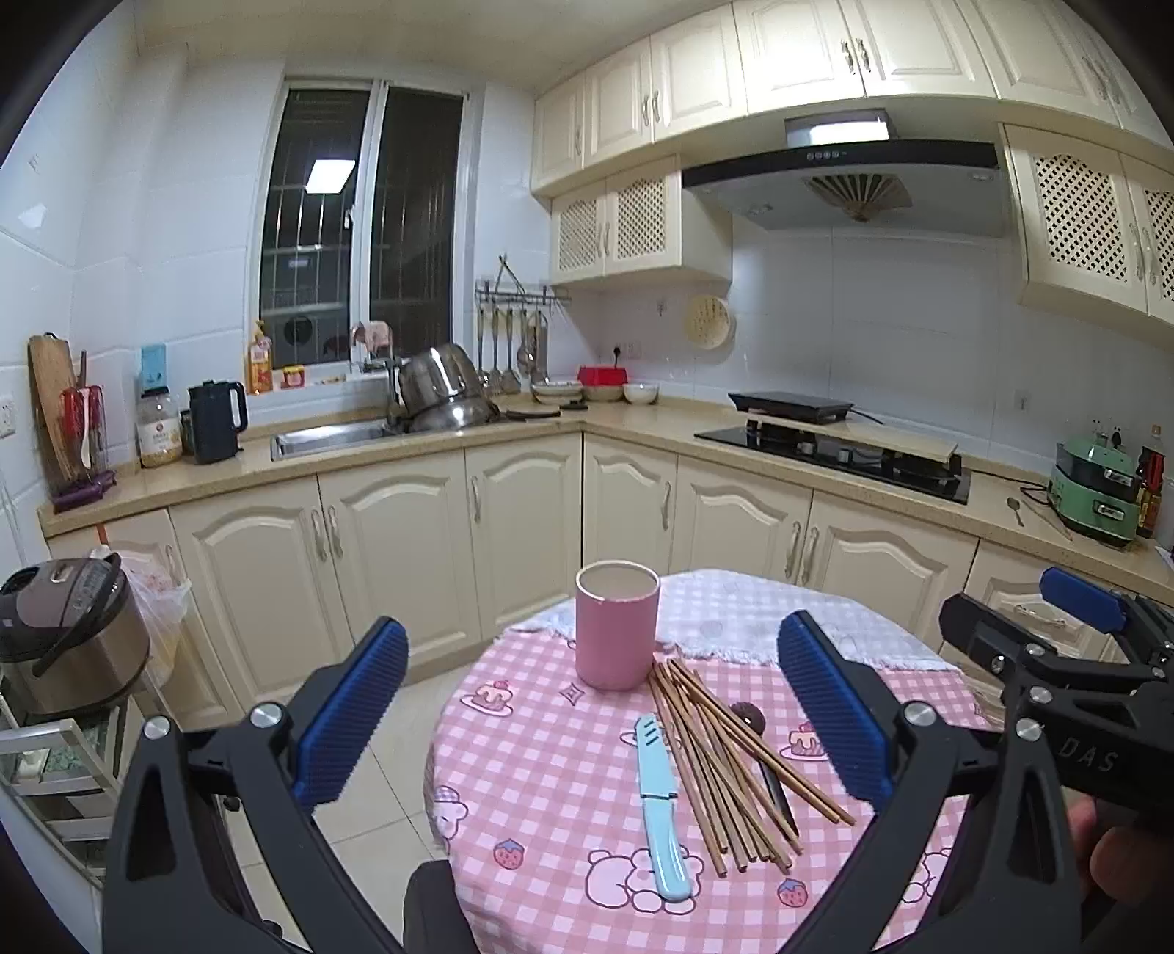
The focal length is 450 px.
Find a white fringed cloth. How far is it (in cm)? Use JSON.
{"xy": [742, 610], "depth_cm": 55.4}
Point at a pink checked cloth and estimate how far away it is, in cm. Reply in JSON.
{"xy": [558, 800], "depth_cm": 28.9}
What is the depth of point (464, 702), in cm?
39.1
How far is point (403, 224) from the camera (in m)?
1.490
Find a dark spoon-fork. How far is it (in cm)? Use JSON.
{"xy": [748, 715], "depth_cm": 37.5}
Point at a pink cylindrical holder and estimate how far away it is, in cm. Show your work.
Position in the image: (615, 626)
Endpoints: (575, 625), (656, 626)
Apparent size = sqrt((656 - 575)^2 + (626 - 625)^2) = 81 px
Physical size ≈ 7.6 cm
Depth = focal length * physical size / apparent size = 450 * 7.6 / 81 = 42.2 cm
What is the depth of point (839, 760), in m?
0.071
